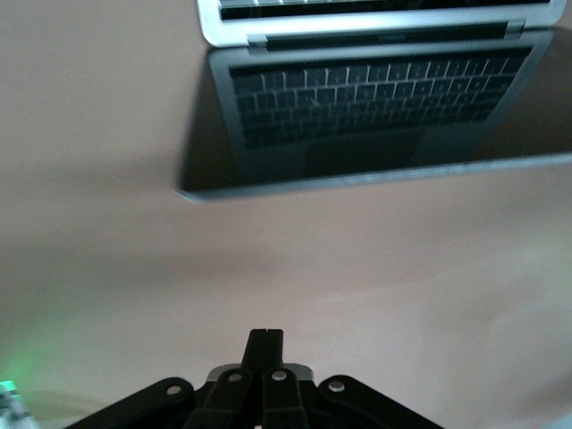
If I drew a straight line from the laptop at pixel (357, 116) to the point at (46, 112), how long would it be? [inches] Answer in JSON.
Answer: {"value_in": 10.3}
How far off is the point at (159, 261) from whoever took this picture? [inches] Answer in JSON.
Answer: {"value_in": 14.0}
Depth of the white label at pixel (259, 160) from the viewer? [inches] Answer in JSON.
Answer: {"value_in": null}
